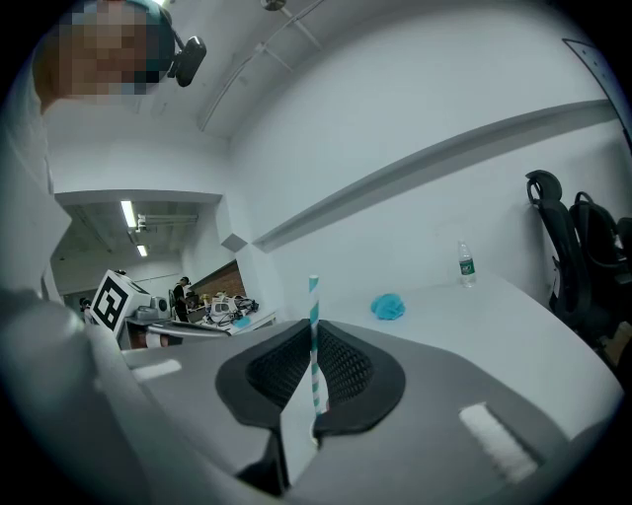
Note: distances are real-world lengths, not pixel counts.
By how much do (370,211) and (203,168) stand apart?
180.8 centimetres

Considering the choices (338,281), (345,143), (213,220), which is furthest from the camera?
(213,220)

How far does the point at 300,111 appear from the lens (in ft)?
3.316

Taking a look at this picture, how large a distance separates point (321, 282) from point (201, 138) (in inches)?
87.67

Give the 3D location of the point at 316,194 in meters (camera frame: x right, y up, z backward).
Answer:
(0.001, 0.388, -1.024)

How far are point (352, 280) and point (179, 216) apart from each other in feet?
11.498

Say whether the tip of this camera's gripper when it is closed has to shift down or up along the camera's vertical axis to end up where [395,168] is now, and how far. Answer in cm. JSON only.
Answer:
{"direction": "up", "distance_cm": 55.5}

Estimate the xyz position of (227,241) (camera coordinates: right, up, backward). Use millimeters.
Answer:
(-990, 90, -1522)

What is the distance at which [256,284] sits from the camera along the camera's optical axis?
1.511 meters

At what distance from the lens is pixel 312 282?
3.99 inches

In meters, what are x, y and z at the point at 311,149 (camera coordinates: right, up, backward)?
(-0.036, 0.756, -1.005)

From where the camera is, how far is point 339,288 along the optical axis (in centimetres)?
116.7

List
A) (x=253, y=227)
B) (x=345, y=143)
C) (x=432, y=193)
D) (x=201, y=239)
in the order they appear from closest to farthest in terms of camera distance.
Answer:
(x=432, y=193) < (x=345, y=143) < (x=253, y=227) < (x=201, y=239)

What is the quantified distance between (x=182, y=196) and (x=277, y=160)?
1085 millimetres

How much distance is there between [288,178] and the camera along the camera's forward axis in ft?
3.765

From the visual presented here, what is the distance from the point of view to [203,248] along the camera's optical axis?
2.600 m

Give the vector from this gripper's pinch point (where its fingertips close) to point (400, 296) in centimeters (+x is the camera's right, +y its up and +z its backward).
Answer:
(48.1, -21.4, -65.0)

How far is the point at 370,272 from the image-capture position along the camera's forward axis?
39.98 inches

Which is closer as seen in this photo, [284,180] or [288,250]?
[284,180]

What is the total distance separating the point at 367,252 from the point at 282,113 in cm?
148.4

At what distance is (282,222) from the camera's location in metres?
1.229

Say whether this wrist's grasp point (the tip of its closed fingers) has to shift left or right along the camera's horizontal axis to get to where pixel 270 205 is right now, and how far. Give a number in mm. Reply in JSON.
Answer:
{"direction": "left", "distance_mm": 415}

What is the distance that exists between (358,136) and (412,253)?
83.3cm

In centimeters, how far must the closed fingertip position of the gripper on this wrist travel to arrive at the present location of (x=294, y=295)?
141.2

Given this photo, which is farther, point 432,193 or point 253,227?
point 253,227

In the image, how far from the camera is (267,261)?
5.252ft

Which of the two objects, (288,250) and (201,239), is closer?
(288,250)
